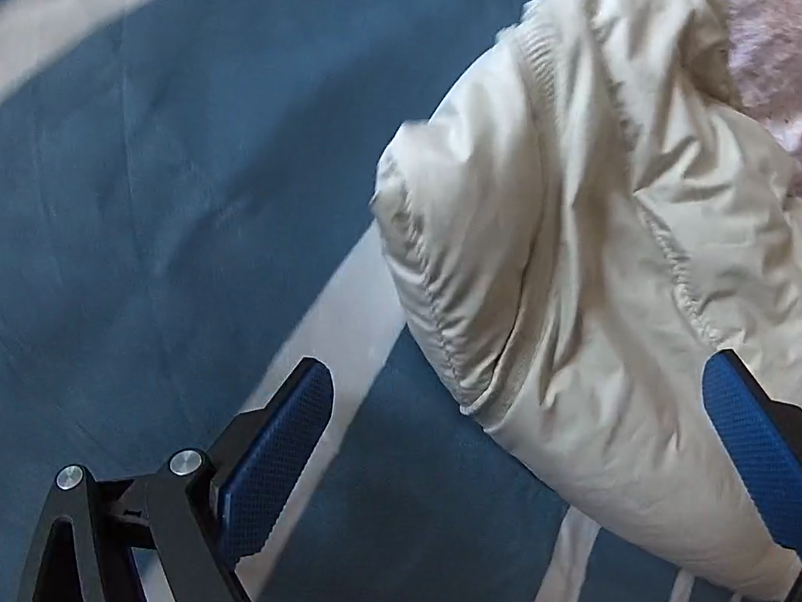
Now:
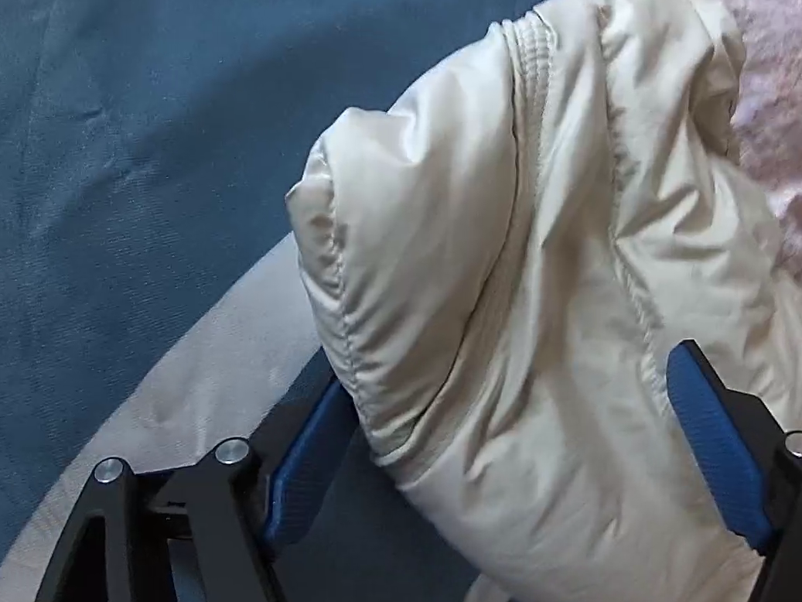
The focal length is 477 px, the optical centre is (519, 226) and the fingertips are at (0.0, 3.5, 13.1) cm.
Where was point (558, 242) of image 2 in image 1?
[585, 201]
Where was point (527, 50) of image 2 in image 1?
[532, 50]
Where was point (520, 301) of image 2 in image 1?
[563, 253]
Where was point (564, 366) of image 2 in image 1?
[607, 302]
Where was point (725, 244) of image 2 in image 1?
[730, 181]
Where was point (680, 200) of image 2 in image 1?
[684, 150]
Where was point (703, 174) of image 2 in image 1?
[702, 123]
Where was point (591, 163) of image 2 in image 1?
[602, 132]
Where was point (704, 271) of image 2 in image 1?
[714, 206]
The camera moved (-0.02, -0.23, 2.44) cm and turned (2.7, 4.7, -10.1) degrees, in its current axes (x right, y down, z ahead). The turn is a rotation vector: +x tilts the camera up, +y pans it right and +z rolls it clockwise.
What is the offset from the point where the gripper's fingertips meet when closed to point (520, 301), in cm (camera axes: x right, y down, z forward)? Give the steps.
In image 1: (563, 253)
Lens distortion: too large to triangulate
Depth by eye ≈ 10.6 cm
Right of the camera = (x - centre x) * depth / focal length = (520 - 519) * 10.6 / 477 = 0.0 cm
Down from the camera = (y - centre y) * depth / focal length = (301 - 226) * 10.6 / 477 = 1.7 cm
Offset = (right, down, depth) - fingertips = (0.0, 1.7, 10.6) - (0.0, 3.5, 13.1) = (0.0, -1.8, -2.5) cm
Between the fingers? no
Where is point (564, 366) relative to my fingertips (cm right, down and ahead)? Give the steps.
In image 1: (607, 302)
Lens distortion: too large to triangulate
Depth by eye ≈ 11.3 cm
Right of the camera = (x - centre x) * depth / focal length = (564 - 519) * 11.3 / 477 = 1.1 cm
Down from the camera = (y - centre y) * depth / focal length = (366 - 226) * 11.3 / 477 = 3.3 cm
Offset = (right, down, depth) - fingertips = (1.1, 3.3, 11.3) - (0.0, 3.5, 13.1) = (1.1, -0.2, -1.8) cm
Between the fingers? yes
